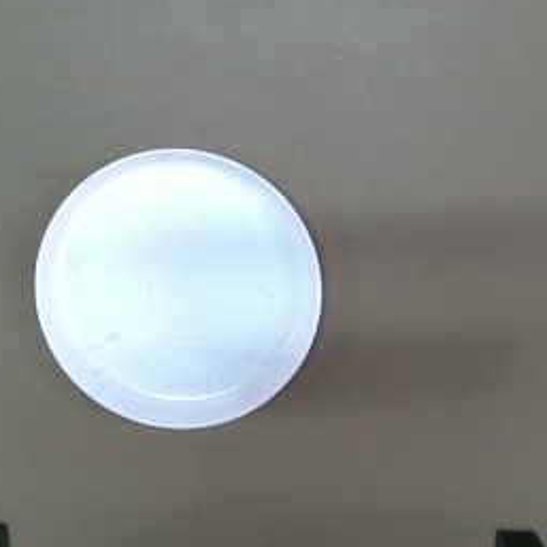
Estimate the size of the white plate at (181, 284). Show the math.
Real span ≈ 18.6 cm
Opposite edges: (35, 289), (322, 289)
Span in the image = 322 - 35 = 287 px
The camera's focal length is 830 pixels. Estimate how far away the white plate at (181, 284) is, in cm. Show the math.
Depth = focal length * real span / span in the image = 830 * 18.6 / 287 = 53.8 cm
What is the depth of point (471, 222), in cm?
54.1
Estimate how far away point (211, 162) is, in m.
0.52
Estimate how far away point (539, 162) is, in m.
0.53
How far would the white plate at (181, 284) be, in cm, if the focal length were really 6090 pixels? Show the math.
Depth = focal length * real span / span in the image = 6090 * 18.6 / 287 = 394.7 cm
